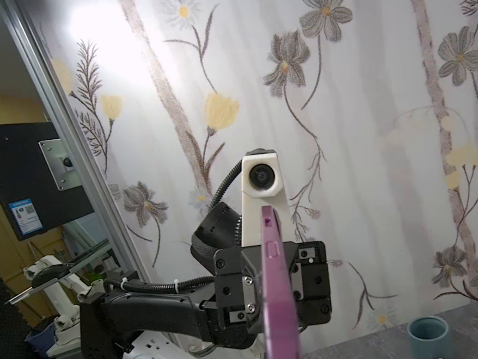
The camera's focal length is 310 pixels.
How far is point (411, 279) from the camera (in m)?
0.785
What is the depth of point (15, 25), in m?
0.608
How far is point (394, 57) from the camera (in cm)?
65.3
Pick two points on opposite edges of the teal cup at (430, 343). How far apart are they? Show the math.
Real span ≈ 7.2 cm
Opposite edges: (411, 348), (450, 339)
Span in the image = √((450 - 411)² + (348 - 339)²) = 40 px
